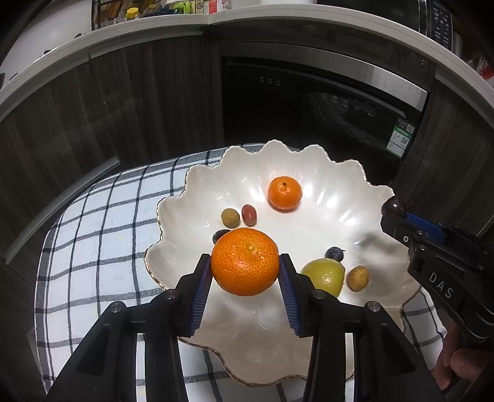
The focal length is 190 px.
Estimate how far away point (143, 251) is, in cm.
21.7
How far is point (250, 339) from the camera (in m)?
0.139
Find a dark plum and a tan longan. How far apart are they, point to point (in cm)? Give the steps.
Dark plum: at (394, 207), depth ≈ 13.3 cm
Tan longan: at (230, 217), depth ≈ 22.8 cm
Offset across the image ≈ 15.4 cm
Depth offset = 22.8 - 13.3 = 9.5 cm
Straight-line distance = √(offset across the image² + depth offset²) = √(15.4² + 9.5²) = 18.1 cm
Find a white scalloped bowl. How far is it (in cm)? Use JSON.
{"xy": [327, 179], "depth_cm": 25.1}
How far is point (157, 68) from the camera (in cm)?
39.0
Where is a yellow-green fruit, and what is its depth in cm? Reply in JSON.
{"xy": [325, 276], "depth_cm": 14.7}
